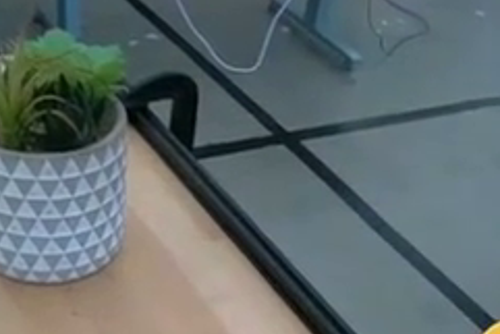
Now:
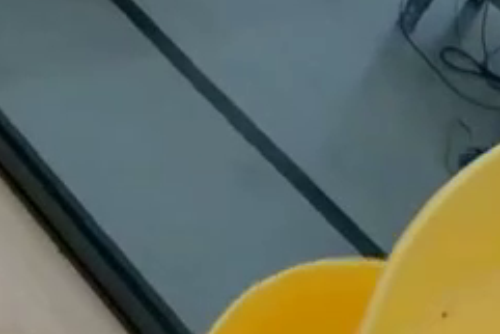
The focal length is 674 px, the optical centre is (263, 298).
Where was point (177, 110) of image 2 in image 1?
[368, 259]
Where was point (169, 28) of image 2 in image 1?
[360, 189]
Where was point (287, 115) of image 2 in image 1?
[470, 261]
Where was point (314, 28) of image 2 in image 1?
[493, 182]
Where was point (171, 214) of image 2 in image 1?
out of view
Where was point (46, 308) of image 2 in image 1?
out of view
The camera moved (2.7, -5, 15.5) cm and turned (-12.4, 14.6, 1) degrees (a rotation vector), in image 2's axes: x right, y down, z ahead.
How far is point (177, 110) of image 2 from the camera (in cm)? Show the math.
Match in image 1: (368, 259)
Lens distortion: small
With the camera's turn undone = (368, 259) rotated by (12.4, -14.6, -1) degrees = (193, 108)
Parallax in x = 193 - 177 = 16 px
Pixels from centre = 193 - 263 = -70 px
Depth = (focal length * move right - pixels from centre * move ahead) / parallax = (674 * 2.7 - (-70) * 15.5) / 16 = (1819.8 - (-1085)) / 16 = 2904.8 / 16 = 181.6 cm
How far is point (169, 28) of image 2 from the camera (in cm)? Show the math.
Match in image 1: (360, 189)
Lens distortion: small
With the camera's turn undone = (360, 189) rotated by (12.4, -14.6, -1) degrees = (184, 31)
Parallax in x = 184 - 169 = 15 px
Pixels from centre = 184 - 263 = -79 px
Depth = (focal length * move right - pixels from centre * move ahead) / parallax = (674 * 2.7 - (-79) * 15.5) / 15 = (1819.8 - (-1224.5)) / 15 = 3044.3 / 15 = 203.0 cm
